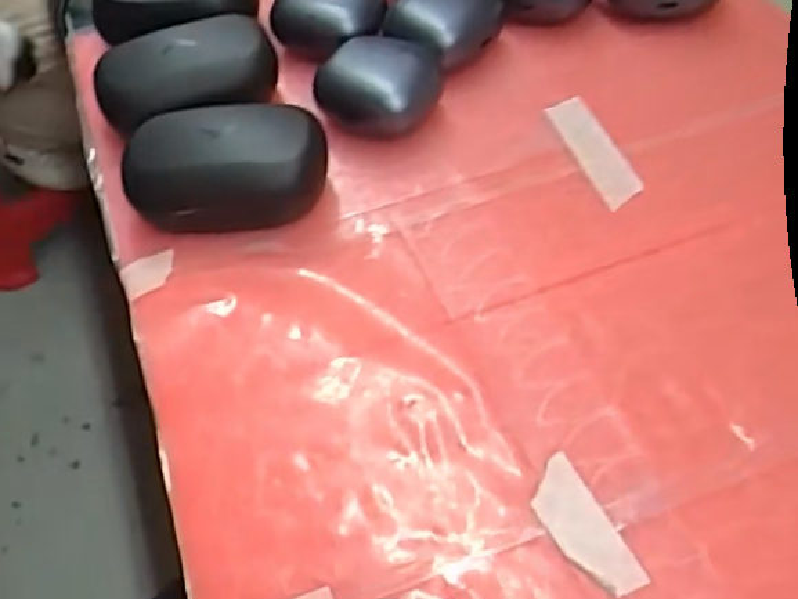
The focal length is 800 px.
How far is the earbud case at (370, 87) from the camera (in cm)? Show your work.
Opposite edges: (313, 87), (442, 87)
Real size ≈ 6.1 cm
Size in the image = 442 − 313 = 129 px
Distance from the camera = focal length × real size ÷ size in the image = 800 × 6.1 ÷ 129 = 37.8 cm
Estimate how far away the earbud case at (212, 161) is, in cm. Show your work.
Opposite edges: (121, 175), (327, 163)
Real size ≈ 9.0 cm
Size in the image = √((327 − 121)² + (175 − 163)²) = 206 px
Distance from the camera = focal length × real size ÷ size in the image = 800 × 9.0 ÷ 206 = 35.0 cm
